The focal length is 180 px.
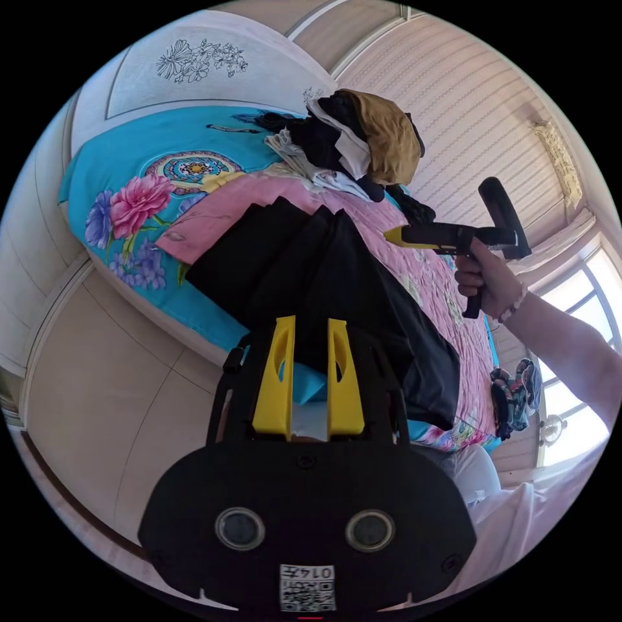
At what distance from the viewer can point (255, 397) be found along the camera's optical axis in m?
0.070

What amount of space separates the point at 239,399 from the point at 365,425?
0.170 ft

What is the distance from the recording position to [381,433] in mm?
57

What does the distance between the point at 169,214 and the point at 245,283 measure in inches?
7.34

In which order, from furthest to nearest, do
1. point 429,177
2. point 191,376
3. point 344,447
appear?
point 429,177 > point 191,376 > point 344,447

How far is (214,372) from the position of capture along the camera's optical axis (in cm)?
68.8

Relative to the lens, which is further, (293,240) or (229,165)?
(229,165)

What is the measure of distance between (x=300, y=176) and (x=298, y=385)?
50.2 centimetres

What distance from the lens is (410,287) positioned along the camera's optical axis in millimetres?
451

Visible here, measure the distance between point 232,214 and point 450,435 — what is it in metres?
0.858

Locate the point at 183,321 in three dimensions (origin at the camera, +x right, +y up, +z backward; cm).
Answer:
(-19.3, -0.5, -23.2)

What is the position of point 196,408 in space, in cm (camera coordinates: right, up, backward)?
(-47.3, -36.5, -59.7)

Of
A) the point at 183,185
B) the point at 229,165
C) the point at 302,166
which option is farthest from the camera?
the point at 302,166

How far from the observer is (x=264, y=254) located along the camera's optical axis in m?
0.219

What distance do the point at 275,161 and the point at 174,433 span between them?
1.017 meters

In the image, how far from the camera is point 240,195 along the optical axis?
26.0 cm

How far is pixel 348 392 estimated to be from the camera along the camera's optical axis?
7.3 cm

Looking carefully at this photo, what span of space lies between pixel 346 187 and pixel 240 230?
465 millimetres

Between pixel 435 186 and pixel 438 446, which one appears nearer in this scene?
pixel 438 446

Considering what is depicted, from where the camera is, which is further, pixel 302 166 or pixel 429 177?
pixel 429 177

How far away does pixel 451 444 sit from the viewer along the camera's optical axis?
477 millimetres

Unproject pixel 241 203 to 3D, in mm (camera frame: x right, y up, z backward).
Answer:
(-118, 187, -253)

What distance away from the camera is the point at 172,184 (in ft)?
0.688
